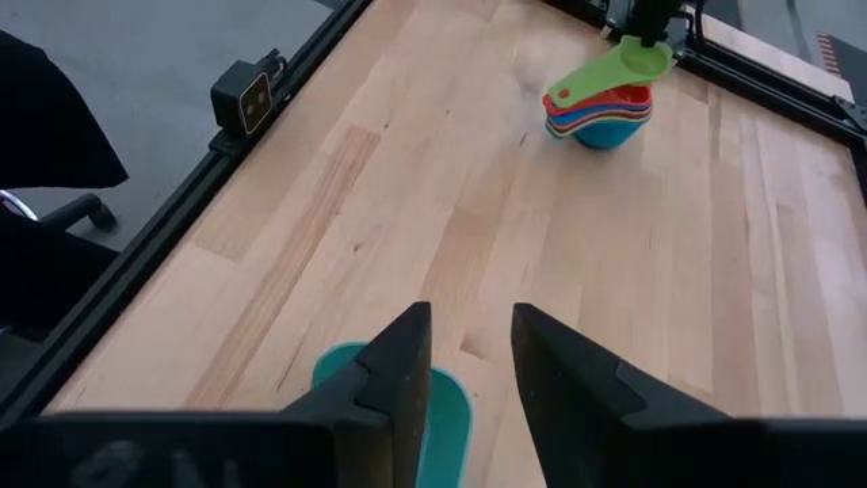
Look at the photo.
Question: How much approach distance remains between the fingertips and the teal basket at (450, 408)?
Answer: For the fingertips to be even with the teal basket at (450, 408), the arm must advance 14.0 cm.

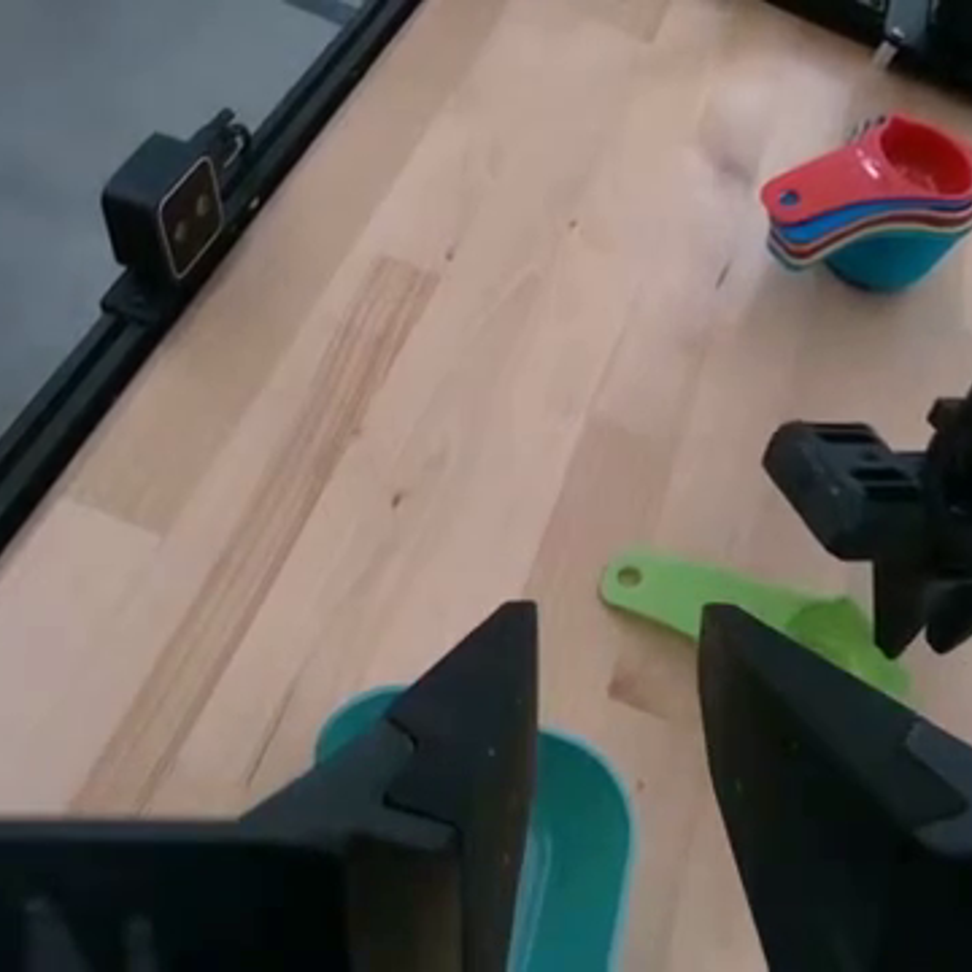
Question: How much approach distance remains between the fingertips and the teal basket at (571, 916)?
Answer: For the fingertips to be even with the teal basket at (571, 916), the arm must advance 12.3 cm.

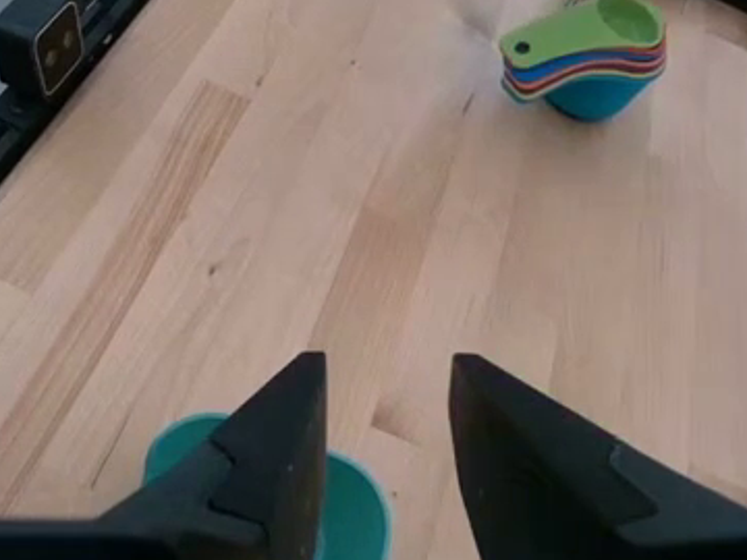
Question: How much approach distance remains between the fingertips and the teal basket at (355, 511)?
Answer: For the fingertips to be even with the teal basket at (355, 511), the arm must advance 14.0 cm.

